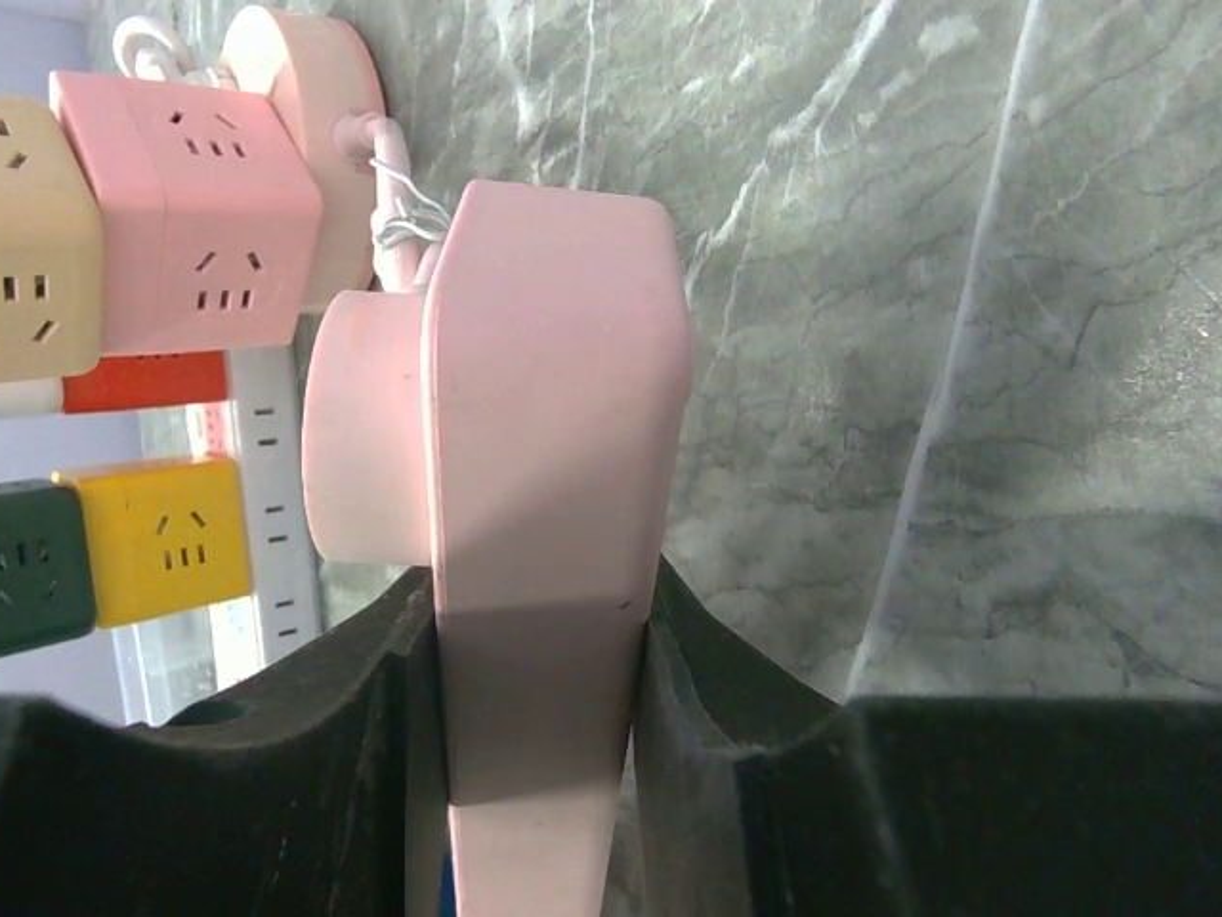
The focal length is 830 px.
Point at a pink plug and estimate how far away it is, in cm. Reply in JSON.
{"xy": [499, 386], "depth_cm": 8.3}
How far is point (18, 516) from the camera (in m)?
0.29
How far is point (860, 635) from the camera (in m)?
0.14
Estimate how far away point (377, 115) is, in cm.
24.9
